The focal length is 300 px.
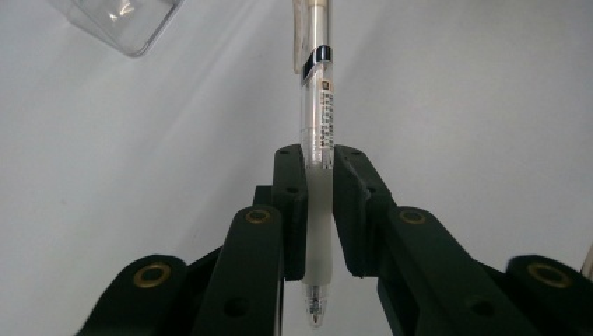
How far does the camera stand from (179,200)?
17.3 cm

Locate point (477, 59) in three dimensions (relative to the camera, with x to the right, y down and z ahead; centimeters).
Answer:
(11.4, -6.7, 18.7)

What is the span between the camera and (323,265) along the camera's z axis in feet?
0.316

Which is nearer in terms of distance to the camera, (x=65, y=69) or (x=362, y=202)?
(x=362, y=202)

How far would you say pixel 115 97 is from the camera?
0.598 feet

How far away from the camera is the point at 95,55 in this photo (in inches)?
7.33

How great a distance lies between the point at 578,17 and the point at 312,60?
0.209 metres

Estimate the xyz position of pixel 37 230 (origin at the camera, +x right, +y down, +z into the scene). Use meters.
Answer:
(-0.146, 0.036, 0.170)

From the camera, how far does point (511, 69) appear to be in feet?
0.612

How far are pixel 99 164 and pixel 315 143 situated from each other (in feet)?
0.472

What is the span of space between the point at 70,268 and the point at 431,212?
20.5 cm

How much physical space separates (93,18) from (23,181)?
4.22 inches

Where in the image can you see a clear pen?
(316, 132)

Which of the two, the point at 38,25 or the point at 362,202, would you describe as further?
the point at 38,25

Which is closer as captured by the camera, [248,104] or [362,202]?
[362,202]

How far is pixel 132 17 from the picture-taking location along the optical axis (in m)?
0.189

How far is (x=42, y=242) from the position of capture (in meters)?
0.169

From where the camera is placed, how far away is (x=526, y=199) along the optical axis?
0.174 metres
